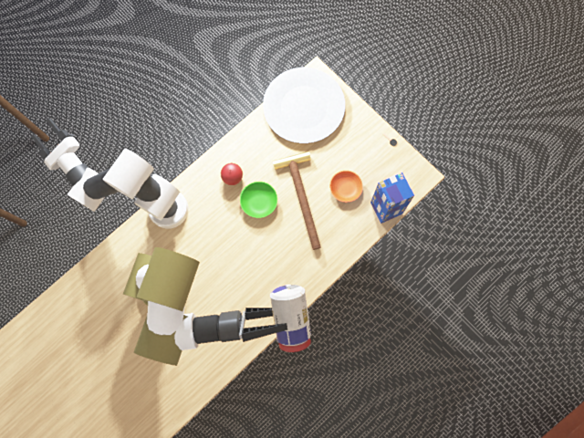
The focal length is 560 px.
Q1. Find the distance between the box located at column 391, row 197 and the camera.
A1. 1.44 metres

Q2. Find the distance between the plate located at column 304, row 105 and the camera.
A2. 1.71 metres

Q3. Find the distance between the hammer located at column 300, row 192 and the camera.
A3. 1.62 metres

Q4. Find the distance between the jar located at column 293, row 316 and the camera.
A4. 1.21 metres

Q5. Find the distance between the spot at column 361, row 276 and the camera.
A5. 2.25 metres

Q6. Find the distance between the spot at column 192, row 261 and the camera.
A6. 1.17 metres

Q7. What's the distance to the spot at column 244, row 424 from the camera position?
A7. 2.13 metres

